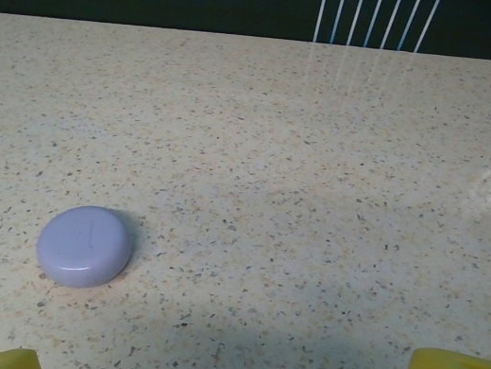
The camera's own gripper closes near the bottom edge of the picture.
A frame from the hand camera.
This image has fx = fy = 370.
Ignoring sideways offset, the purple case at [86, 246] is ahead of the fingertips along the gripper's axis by 10 cm.
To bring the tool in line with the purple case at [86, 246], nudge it left.
